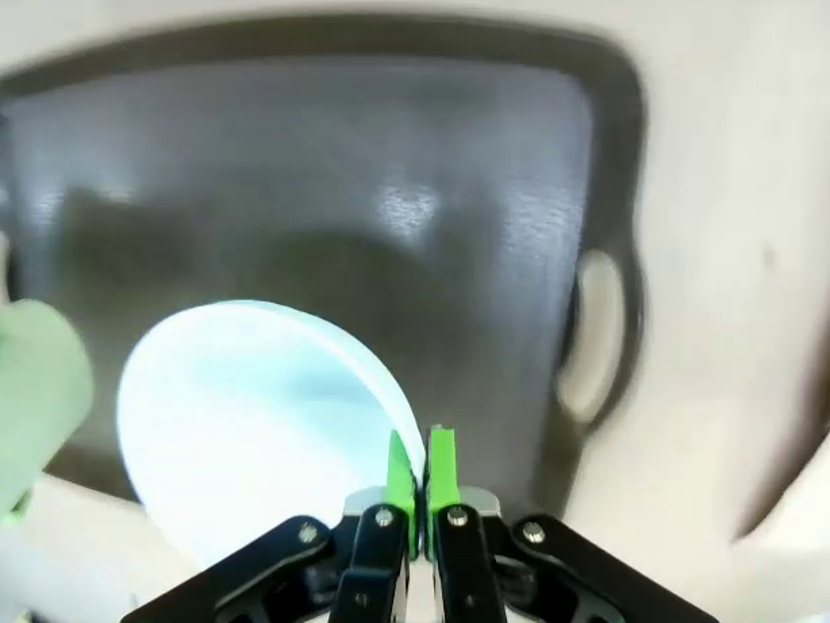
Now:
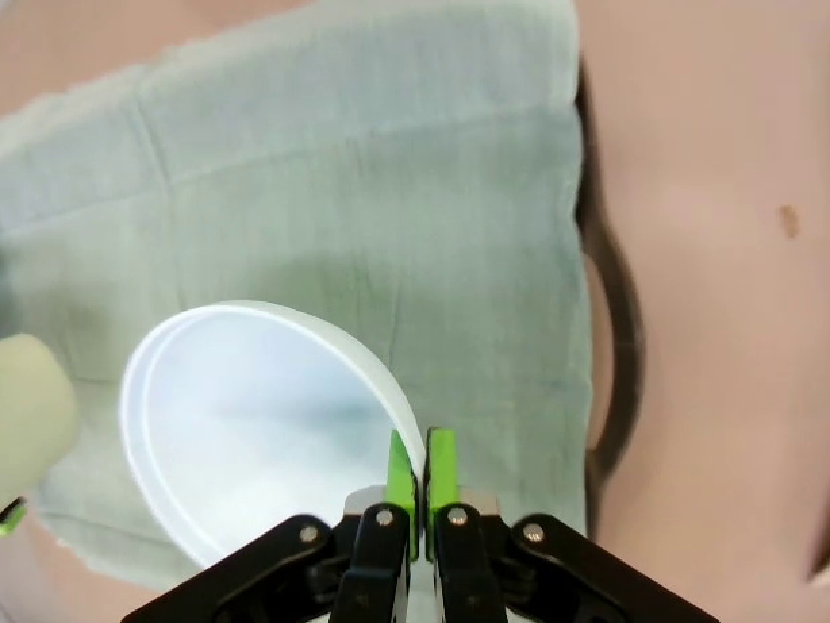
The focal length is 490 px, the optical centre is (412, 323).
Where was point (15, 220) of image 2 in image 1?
[18, 135]
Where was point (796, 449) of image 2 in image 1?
[739, 440]
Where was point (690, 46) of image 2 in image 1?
[721, 95]
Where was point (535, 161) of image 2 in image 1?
[577, 169]
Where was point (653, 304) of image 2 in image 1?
[647, 304]
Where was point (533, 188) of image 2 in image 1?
[570, 191]
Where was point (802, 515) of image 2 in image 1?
[735, 496]
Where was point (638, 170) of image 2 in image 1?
[657, 192]
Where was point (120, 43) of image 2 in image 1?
out of view
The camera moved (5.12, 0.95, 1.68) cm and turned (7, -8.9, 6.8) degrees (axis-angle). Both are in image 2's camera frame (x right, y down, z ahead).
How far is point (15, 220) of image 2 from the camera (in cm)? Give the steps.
Same point in image 1: (18, 135)
Lens distortion: too large to triangulate
Depth by eye ≈ 25.4 cm
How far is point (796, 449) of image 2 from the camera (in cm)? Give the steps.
Same point in image 1: (739, 440)
Lens distortion: too large to triangulate
Depth by eye ≈ 19.5 cm
